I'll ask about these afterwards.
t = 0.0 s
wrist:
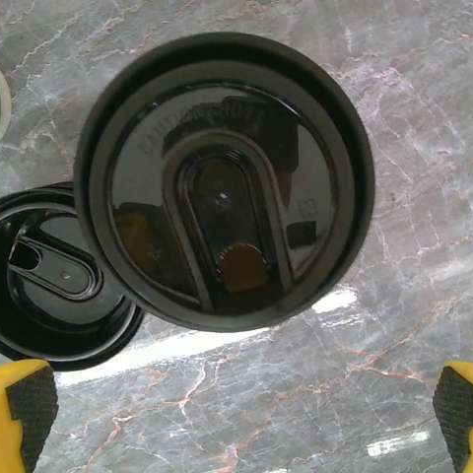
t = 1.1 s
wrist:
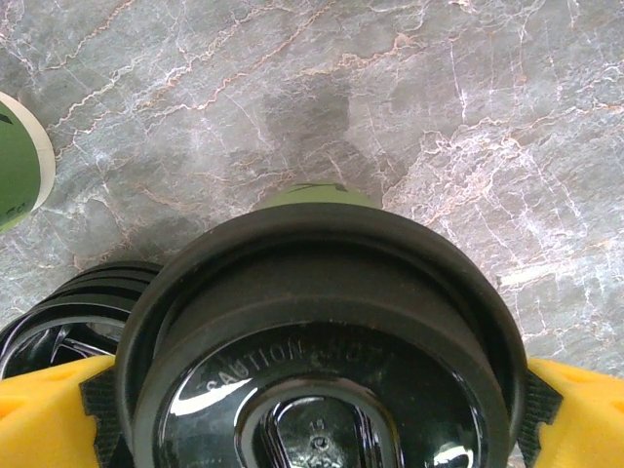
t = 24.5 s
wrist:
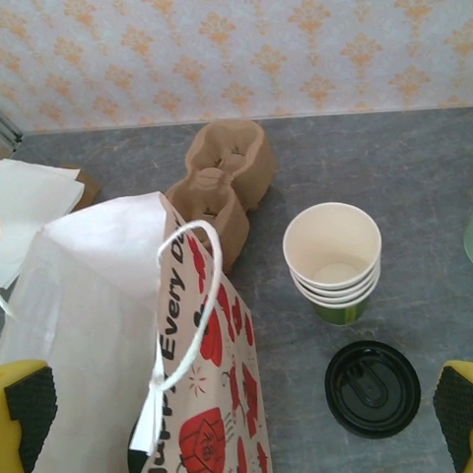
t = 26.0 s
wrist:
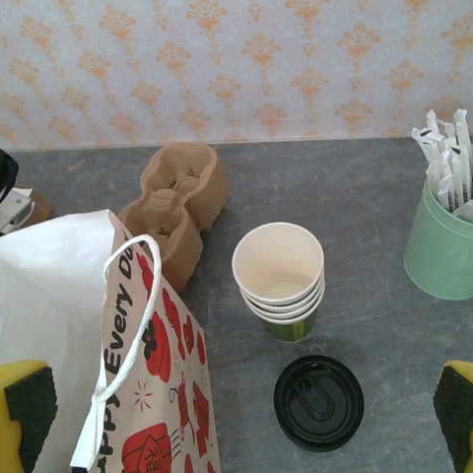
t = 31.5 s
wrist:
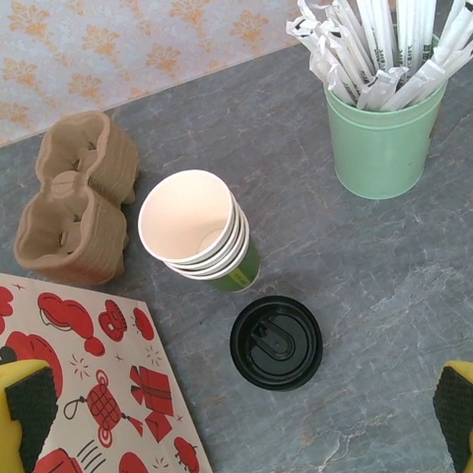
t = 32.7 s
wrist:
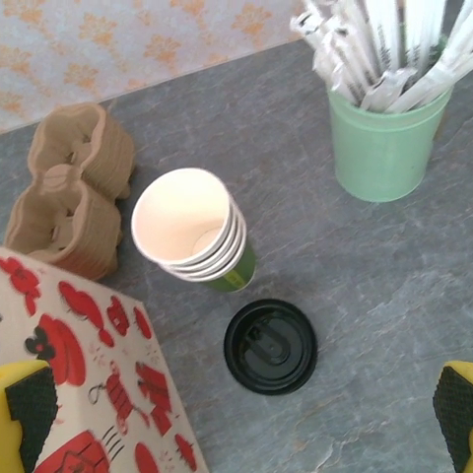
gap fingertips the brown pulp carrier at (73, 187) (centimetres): 41
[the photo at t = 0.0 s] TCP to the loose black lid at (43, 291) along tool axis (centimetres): 10
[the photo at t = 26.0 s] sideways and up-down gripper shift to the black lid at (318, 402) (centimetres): right by 8, down by 26
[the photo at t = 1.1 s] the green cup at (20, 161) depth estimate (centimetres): 15
